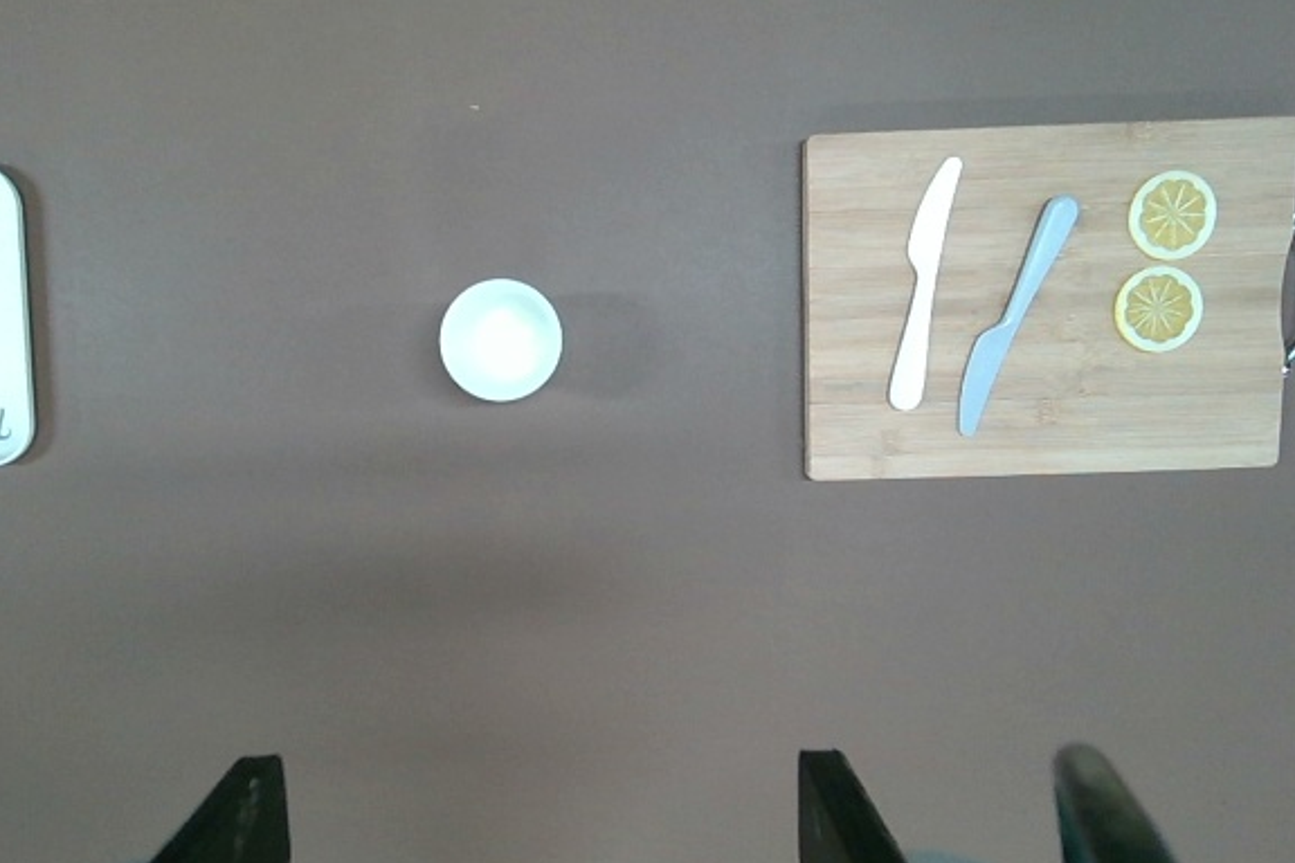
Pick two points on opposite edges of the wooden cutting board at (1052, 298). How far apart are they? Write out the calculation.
True span ≈ 23.6 cm
Edges: (1047, 127), (1058, 471)
Span in pixels = √((1058 - 1047)² + (471 - 127)²) = 344 px
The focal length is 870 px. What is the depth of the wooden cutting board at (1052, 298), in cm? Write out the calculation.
Depth = focal length × true span / span in pixels = 870 × 23.6 / 344 = 59.7 cm
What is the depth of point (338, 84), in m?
0.61
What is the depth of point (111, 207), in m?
0.62
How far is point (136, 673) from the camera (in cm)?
66.4
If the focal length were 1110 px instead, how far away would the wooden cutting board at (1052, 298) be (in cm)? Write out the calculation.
Depth = focal length × true span / span in pixels = 1110 × 23.6 / 344 = 76.2 cm
